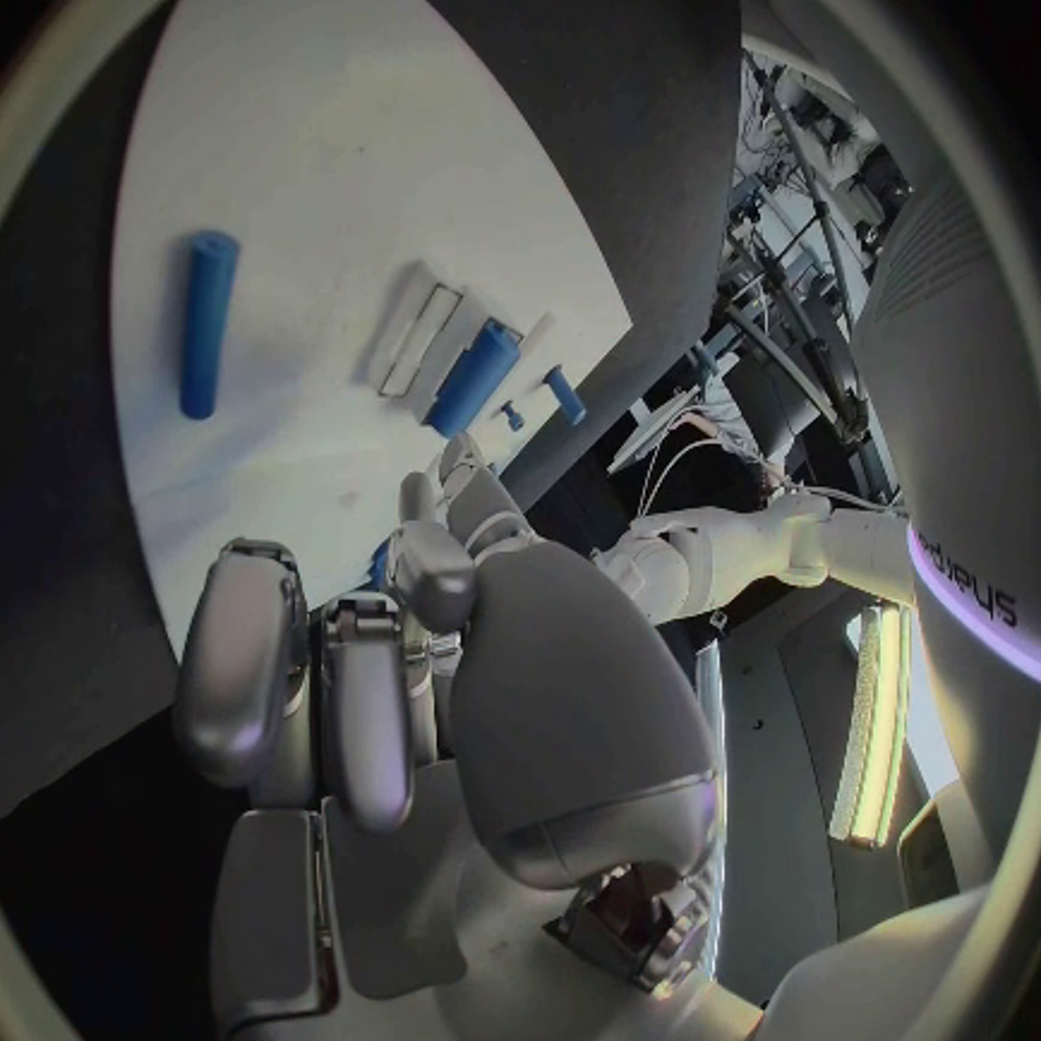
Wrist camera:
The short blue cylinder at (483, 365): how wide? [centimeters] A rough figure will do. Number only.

2

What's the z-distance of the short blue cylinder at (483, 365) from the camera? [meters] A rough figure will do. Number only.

0.15

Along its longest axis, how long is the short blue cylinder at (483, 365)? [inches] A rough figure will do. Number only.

2

